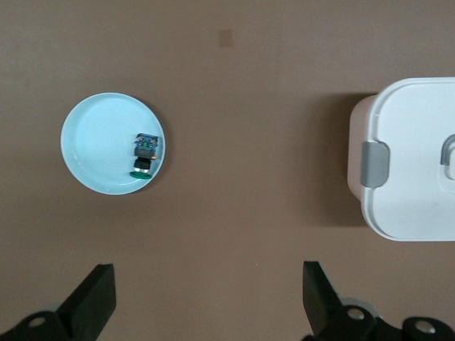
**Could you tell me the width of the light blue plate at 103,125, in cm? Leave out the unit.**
18.4

